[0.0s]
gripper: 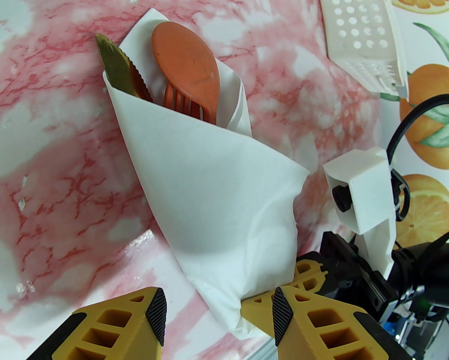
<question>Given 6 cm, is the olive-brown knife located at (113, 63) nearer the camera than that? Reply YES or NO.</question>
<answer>NO</answer>
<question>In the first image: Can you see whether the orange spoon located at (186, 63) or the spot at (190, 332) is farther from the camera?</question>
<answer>the spot at (190, 332)</answer>
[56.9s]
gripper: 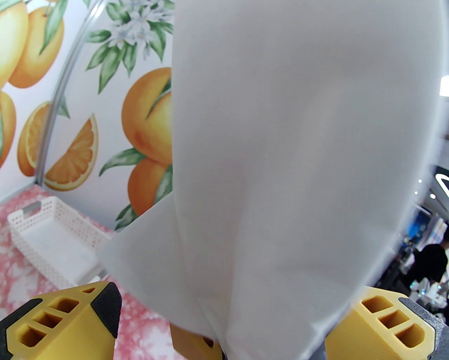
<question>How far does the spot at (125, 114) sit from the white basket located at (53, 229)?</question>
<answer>42.3 cm</answer>
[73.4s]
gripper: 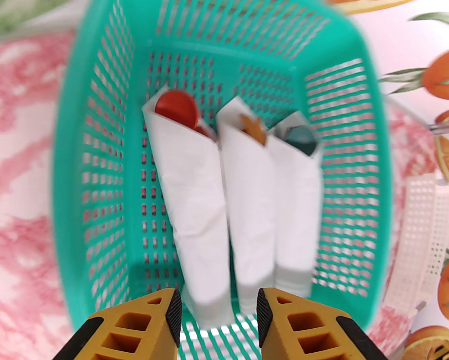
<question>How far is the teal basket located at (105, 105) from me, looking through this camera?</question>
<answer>13.9 cm</answer>
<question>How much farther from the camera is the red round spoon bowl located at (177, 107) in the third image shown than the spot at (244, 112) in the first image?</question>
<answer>6.7 cm</answer>
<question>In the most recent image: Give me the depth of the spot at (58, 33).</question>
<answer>17.4 cm</answer>
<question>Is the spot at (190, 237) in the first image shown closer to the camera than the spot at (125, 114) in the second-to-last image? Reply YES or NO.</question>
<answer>YES</answer>
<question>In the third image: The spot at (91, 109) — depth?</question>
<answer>11.7 cm</answer>
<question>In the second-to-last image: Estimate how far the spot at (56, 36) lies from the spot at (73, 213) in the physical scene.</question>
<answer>54.4 cm</answer>
